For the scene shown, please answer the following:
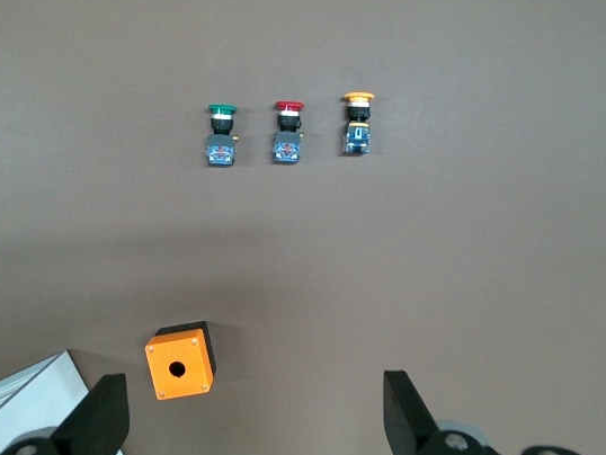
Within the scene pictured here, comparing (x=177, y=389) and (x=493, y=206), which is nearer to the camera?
(x=177, y=389)

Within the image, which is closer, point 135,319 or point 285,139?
point 285,139

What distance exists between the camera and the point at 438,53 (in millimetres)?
578

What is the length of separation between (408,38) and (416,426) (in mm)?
558

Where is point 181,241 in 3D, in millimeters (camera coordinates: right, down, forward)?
(-170, 20, 605)

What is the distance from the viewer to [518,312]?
2.086 ft

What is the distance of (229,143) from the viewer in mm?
563

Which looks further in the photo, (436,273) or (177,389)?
(436,273)

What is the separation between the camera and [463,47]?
1.897 ft

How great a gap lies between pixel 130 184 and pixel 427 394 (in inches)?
20.66

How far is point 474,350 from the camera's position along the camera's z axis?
0.643 metres

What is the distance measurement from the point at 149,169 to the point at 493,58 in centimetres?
48.6

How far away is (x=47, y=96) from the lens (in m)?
0.569

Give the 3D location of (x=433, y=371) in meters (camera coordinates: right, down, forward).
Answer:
(0.189, 0.210, 0.646)

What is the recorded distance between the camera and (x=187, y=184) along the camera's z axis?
0.594 m

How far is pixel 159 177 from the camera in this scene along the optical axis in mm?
591

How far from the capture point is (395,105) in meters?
0.587

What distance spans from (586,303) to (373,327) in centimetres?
30.6

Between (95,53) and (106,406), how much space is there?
1.848ft

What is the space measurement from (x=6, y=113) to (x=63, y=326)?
0.308 meters

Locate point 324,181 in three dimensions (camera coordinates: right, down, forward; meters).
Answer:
(0.029, -0.063, 0.599)
